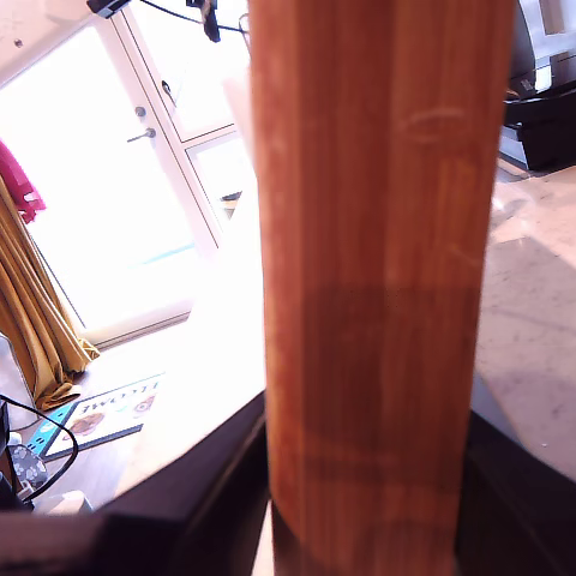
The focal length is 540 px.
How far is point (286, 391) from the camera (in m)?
0.096
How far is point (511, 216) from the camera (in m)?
0.543
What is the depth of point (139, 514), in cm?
7.7
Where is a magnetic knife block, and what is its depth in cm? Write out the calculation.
Location: (373, 277)
Edge pixels: (264, 287), (480, 287)
Size in the image = 480 - 264 = 216 px
True size: about 3.6 cm
Distance from the camera = focal length * true size / size in the image = 540 * 3.6 / 216 = 9.0 cm
